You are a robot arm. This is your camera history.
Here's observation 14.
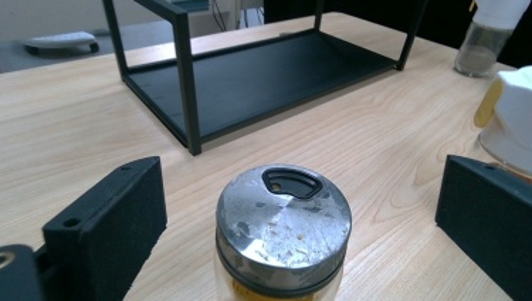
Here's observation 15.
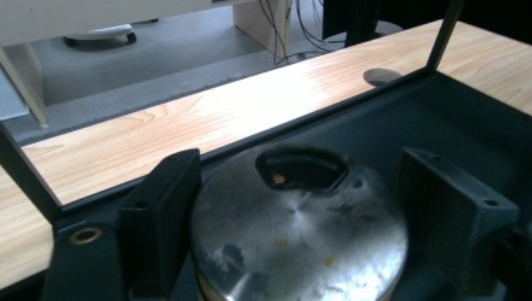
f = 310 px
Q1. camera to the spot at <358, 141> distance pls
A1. 27.0 centimeters.

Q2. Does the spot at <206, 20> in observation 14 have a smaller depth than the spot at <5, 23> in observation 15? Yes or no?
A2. No.

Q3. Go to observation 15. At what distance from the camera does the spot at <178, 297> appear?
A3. 17.9 centimeters.

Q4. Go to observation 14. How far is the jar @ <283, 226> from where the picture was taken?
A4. 13.0 centimeters.

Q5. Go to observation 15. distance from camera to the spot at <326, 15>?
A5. 150.8 centimeters.

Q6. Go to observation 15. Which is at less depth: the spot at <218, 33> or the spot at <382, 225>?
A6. The spot at <382, 225>.

